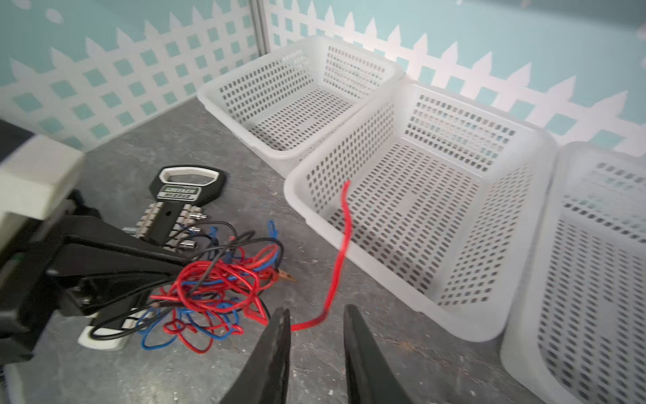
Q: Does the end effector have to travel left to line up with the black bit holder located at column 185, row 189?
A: Yep.
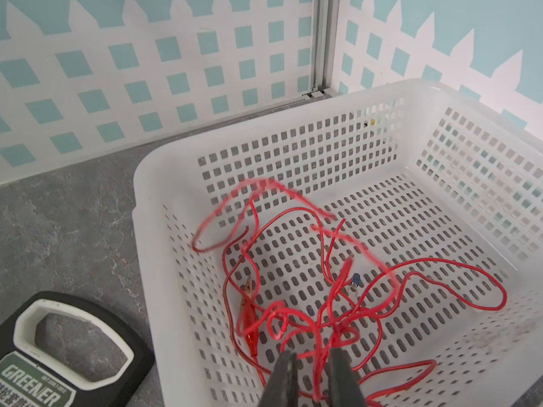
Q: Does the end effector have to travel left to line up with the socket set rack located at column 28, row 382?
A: Yep.
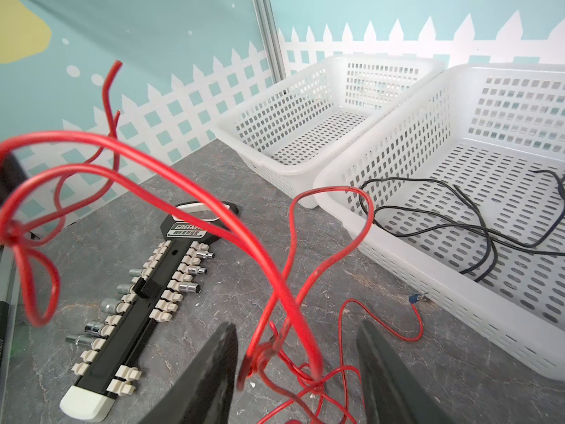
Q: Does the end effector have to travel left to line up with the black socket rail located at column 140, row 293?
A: Yep.
